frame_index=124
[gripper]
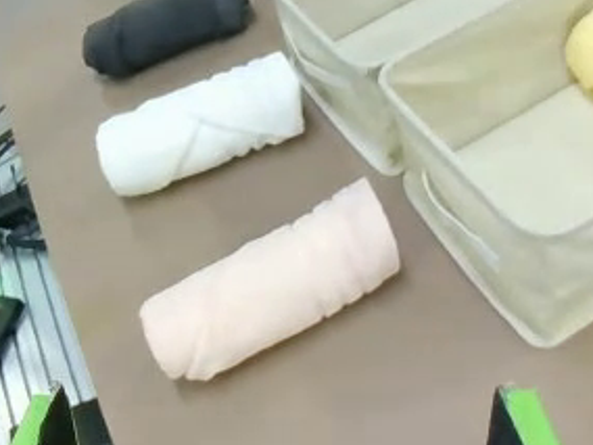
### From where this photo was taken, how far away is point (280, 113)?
727 mm.

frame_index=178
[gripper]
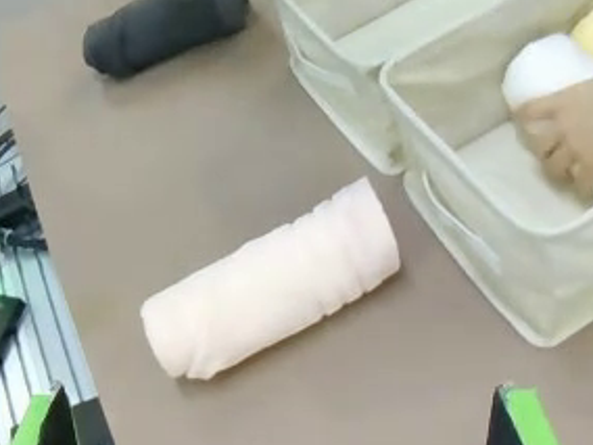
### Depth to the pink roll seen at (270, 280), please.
591 mm.

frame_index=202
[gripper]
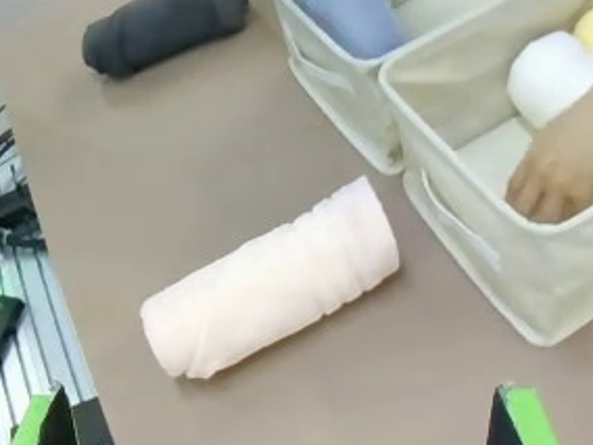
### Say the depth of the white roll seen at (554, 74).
622 mm.

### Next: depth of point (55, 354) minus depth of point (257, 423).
276 mm.

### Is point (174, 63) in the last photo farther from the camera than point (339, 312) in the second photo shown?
Yes.

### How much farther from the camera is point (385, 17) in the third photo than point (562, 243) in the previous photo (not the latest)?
216 mm.

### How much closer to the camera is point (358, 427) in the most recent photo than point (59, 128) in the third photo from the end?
311 mm.

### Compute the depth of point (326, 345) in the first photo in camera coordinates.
624 mm.

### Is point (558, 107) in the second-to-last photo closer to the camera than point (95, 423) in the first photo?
Yes.

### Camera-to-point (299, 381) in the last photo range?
610 mm.

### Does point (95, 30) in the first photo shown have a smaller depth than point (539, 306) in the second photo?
No.

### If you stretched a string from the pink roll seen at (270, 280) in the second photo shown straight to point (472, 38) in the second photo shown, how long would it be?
263 mm.

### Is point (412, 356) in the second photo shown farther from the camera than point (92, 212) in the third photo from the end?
No.

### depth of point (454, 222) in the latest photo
592 mm.

